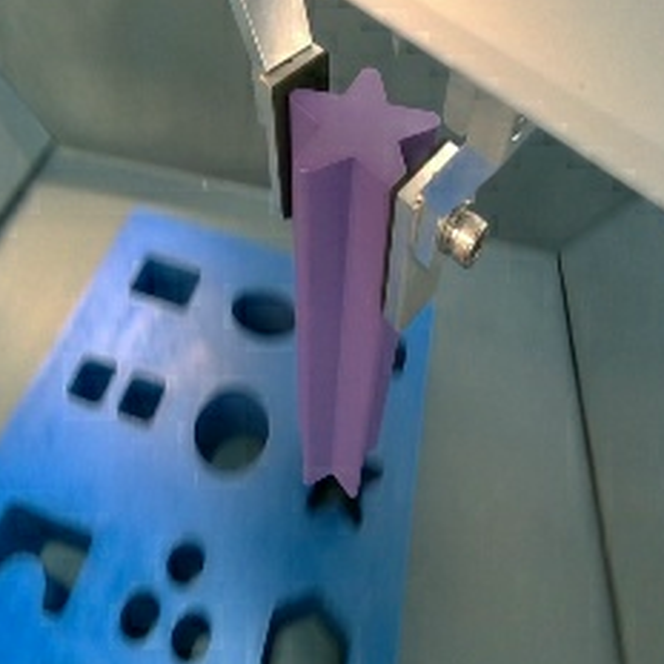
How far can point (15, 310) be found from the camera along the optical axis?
34.2 centimetres

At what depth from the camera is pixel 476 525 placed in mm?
296

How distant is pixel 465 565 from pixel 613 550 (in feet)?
0.318

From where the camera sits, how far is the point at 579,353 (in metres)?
0.359

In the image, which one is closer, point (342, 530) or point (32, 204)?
point (342, 530)

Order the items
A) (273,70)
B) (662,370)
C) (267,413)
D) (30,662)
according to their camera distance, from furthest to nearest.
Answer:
(662,370), (267,413), (30,662), (273,70)

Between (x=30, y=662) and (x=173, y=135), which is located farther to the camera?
(x=173, y=135)

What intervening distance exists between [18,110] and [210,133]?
0.183 meters

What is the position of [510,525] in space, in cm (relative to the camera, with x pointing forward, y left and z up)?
(29.7, -11.9, -9.7)

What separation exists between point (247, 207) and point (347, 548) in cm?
26.7

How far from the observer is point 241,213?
1.356 feet

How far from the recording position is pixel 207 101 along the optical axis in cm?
39.3

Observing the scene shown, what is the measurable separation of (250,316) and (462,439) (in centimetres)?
16.7

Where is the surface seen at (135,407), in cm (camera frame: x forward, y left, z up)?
(27.6, 12.2, -3.5)

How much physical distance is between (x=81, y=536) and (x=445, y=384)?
0.820 feet

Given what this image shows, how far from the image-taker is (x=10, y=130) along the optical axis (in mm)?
403

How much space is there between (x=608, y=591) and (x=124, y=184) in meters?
0.454

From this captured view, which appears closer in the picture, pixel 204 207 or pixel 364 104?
pixel 364 104

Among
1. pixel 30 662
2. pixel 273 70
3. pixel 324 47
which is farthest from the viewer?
pixel 324 47

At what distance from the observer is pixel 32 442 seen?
245 mm

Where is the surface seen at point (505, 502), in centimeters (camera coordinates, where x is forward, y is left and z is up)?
(30.4, -11.8, -8.7)

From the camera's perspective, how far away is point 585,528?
30.0 cm

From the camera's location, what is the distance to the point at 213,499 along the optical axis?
23.9 centimetres
